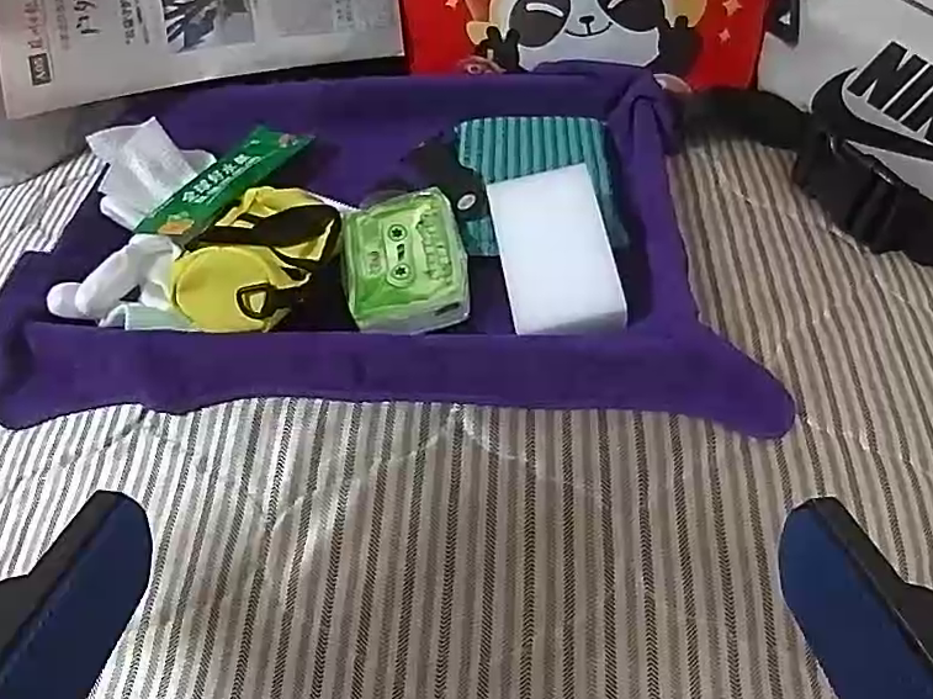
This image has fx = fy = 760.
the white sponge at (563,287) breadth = 2.0 in
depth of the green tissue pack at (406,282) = 14.0 in
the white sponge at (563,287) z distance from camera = 13.1 in
